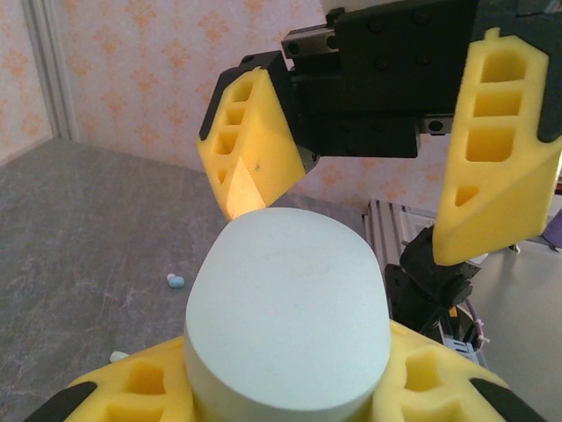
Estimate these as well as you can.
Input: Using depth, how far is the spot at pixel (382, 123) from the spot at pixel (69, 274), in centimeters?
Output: Around 48.2 cm.
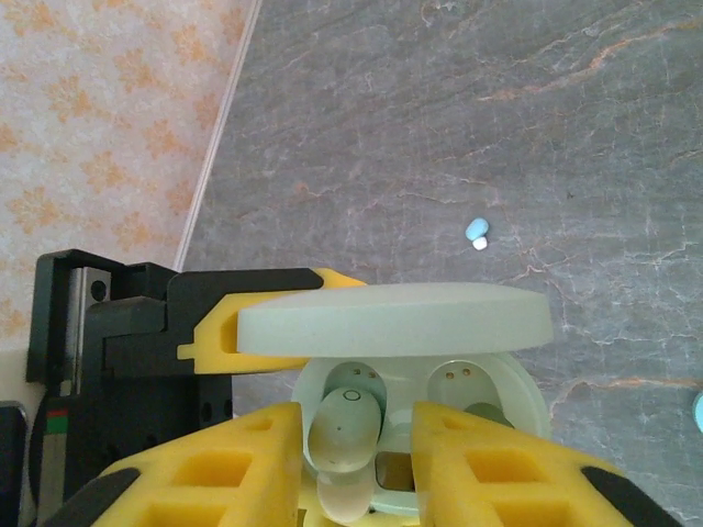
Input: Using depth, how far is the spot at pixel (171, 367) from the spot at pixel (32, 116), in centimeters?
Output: Around 55.3 cm.
